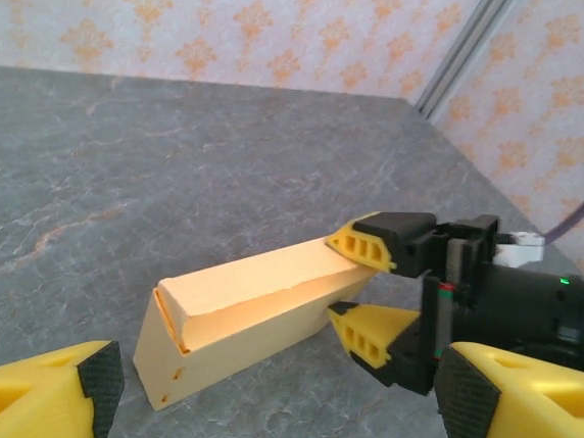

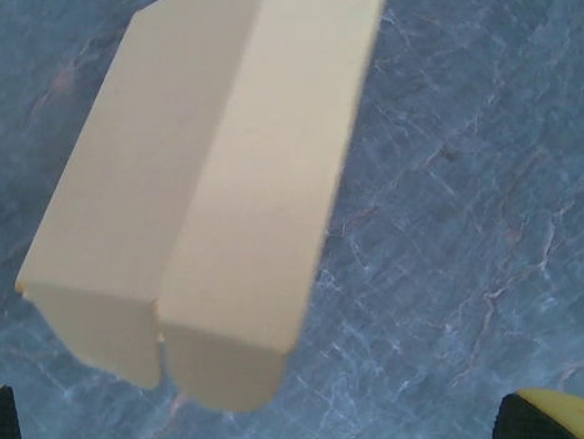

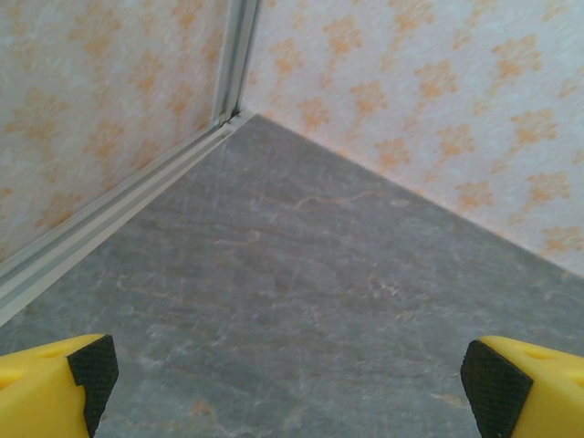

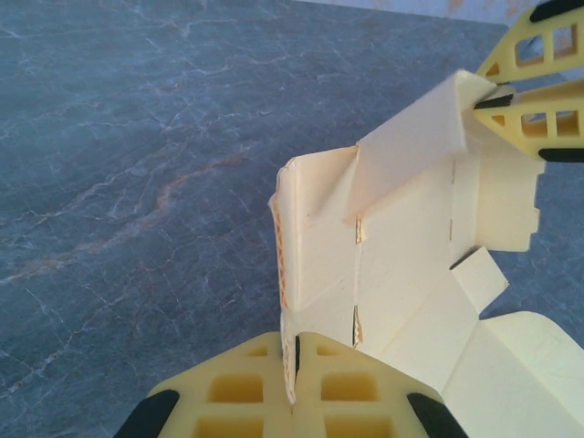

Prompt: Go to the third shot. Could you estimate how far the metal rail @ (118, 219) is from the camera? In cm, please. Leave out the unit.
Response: 39

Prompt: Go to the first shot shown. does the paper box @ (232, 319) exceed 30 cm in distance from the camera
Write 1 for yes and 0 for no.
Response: 0

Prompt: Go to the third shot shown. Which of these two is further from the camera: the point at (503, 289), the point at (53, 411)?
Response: point at (503, 289)

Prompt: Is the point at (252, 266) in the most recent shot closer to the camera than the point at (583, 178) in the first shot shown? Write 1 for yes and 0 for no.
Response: 1

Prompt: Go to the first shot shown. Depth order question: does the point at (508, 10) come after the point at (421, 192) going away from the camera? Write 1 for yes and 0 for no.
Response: 1

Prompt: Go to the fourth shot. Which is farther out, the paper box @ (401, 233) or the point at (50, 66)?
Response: point at (50, 66)

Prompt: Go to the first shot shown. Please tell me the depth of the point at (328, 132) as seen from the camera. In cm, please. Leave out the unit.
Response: 61

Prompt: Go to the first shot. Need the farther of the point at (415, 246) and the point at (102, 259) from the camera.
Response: point at (102, 259)

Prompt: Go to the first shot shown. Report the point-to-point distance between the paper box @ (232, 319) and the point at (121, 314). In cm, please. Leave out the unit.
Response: 13

